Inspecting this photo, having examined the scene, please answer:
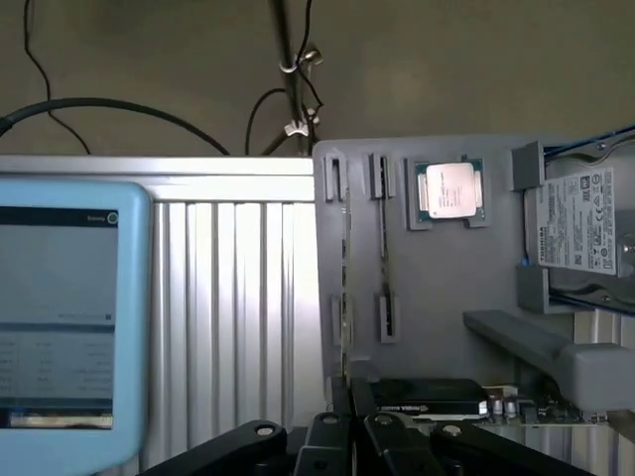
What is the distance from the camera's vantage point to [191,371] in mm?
322

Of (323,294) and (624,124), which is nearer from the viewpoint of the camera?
(323,294)

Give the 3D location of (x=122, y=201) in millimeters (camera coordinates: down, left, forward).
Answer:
(-30, 143, 286)

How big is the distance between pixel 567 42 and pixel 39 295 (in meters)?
1.48

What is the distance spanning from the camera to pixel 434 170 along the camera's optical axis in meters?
0.30

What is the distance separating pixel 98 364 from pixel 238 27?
1.15 metres

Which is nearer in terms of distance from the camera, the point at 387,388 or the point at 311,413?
the point at 387,388

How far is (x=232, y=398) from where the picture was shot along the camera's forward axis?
1.062 feet

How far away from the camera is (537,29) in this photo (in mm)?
1181

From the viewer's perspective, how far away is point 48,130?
115.5cm

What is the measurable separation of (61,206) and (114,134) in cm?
101.4

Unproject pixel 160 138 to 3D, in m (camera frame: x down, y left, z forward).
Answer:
(-0.312, 0.468, 1.163)

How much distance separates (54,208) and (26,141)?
1.13 metres

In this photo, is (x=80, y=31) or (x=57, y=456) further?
(x=80, y=31)

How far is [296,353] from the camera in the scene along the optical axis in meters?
0.33

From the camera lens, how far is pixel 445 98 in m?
1.18

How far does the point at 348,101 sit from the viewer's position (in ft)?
3.83
